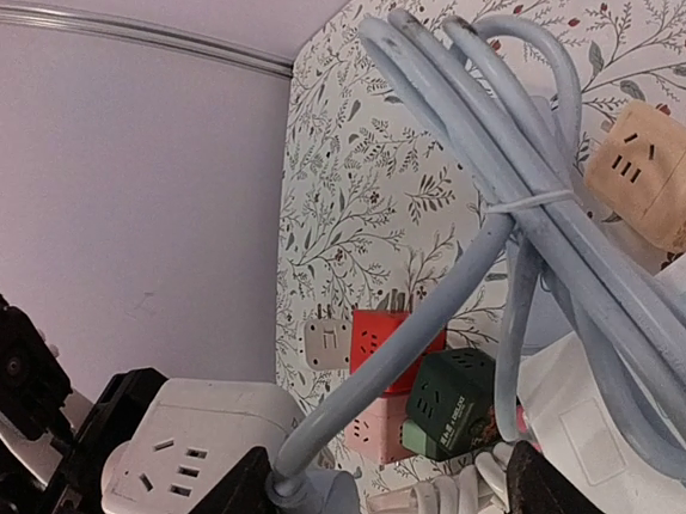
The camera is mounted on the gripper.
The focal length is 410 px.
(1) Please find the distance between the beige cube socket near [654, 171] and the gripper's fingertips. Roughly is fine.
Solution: About 17 cm.
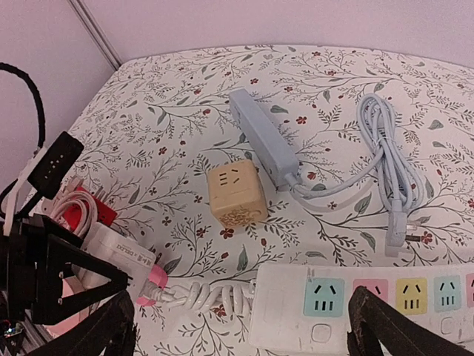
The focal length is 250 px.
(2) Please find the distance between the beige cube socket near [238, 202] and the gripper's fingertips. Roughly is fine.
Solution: About 17 cm.
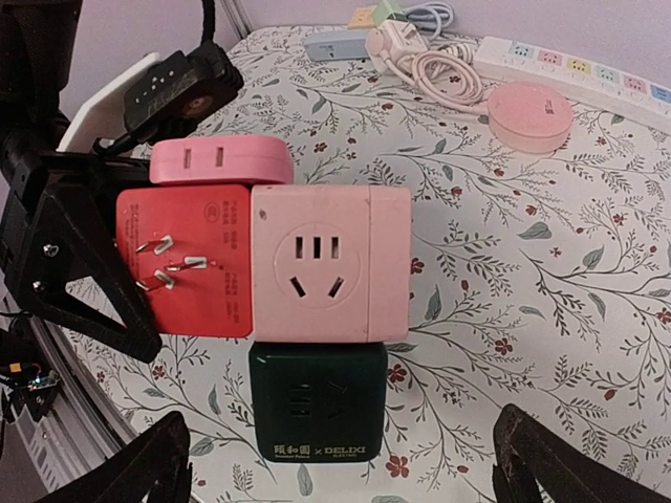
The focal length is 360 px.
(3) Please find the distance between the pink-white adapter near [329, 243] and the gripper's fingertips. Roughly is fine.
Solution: About 6 cm.
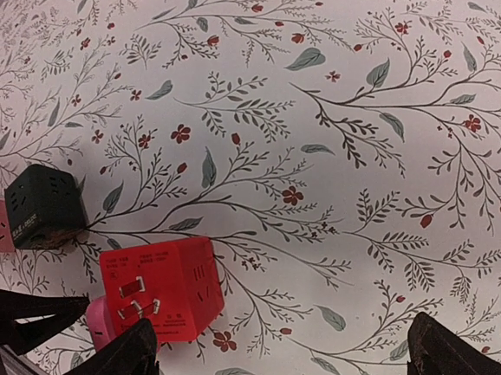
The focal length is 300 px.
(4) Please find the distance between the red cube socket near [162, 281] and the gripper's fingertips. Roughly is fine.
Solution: About 9 cm.
